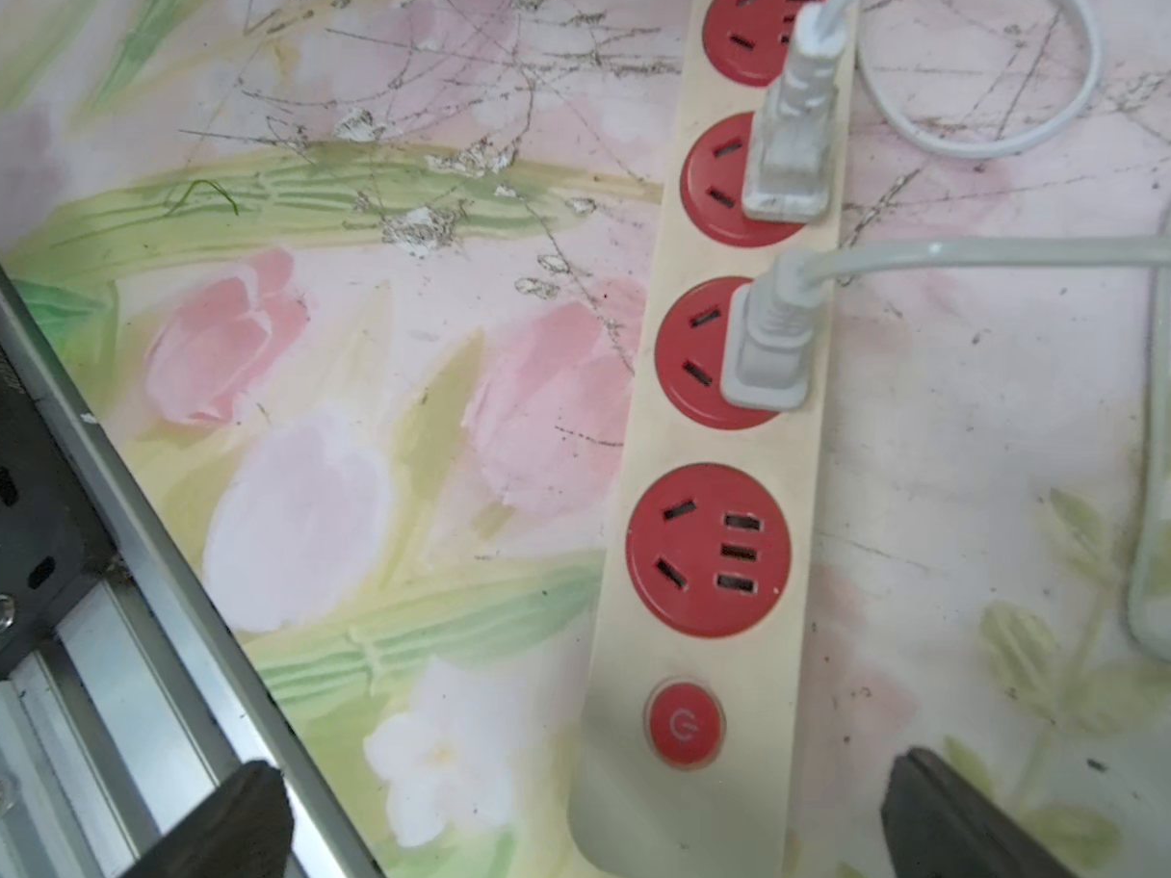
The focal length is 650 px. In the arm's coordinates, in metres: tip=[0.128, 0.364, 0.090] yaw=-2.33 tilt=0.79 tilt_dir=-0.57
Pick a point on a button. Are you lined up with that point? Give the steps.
Button: at (686, 726)
Going straight down, the gripper lands at: (625, 741)
Gap right in the picture ≈ 0.014 m
Gap up in the picture ≈ 0.003 m
Picture right, in the arm's axes = (cos(yaw), sin(yaw)) = (cos(-2.33), sin(-2.33)) = (-0.688, -0.725)
Picture up, in the arm's axes = (-sin(yaw), cos(yaw)) = (0.725, -0.688)
Move = gap right × picture right + gap up × picture up = 0.014 × (-0.688, -0.725) + 0.003 × (0.725, -0.688) = (-0.007, -0.012) m
Goal = tip + move = (0.128, 0.364) + (-0.007, -0.012) = (0.121, 0.352) m
Distance to move = √((-0.007)² + (-0.012)²) = 0.014 m
Lined up (within 0.02 m)? 0.014 < 0.02, so yes
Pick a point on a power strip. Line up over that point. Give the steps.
Power strip: at (674, 813)
Going straight down, the gripper lands at: (625, 741)
Gap right in the picture ≈ 0.010 m
Gap up in the picture ≈ -0.014 m
Picture right, in the arm's axes = (cos(yaw), sin(yaw)) = (cos(-2.33), sin(-2.33)) = (-0.688, -0.725)
Picture up, in the arm's axes = (-sin(yaw), cos(yaw)) = (0.725, -0.688)
Move = gap right × picture right + gap up × picture up = 0.010 × (-0.688, -0.725) + (-0.014) × (0.725, -0.688) = (-0.017, 0.002) m
Goal = tip + move = (0.128, 0.364) + (-0.017, 0.002) = (0.111, 0.366) m
Distance to move = √((-0.017)² + 0.002²) = 0.017 m
Lined up before the move (within 0.02 m)? 0.017 < 0.02, so yes
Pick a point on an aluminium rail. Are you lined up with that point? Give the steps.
Aluminium rail: at (164, 656)
Going straight down, the gripper lands at: (625, 741)
Gap right in the picture ≈ -0.150 m
Gap up in the picture ≈ 0.014 m
Picture right, in the arm's axes = (cos(yaw), sin(yaw)) = (cos(-2.33), sin(-2.33)) = (-0.688, -0.725)
Picture up, in the arm's axes = (-sin(yaw), cos(yaw)) = (0.725, -0.688)
Move = gap right × picture right + gap up × picture up = -0.150 × (-0.688, -0.725) + 0.014 × (0.725, -0.688) = (0.113, 0.099) m
Goal = tip + move = (0.128, 0.364) + (0.113, 0.099) = (0.241, 0.463) m
Distance to move = √(0.113² + 0.099²) = 0.150 m
Lined up (within 0.02 m)? 0.150 ≥ 0.02, so no
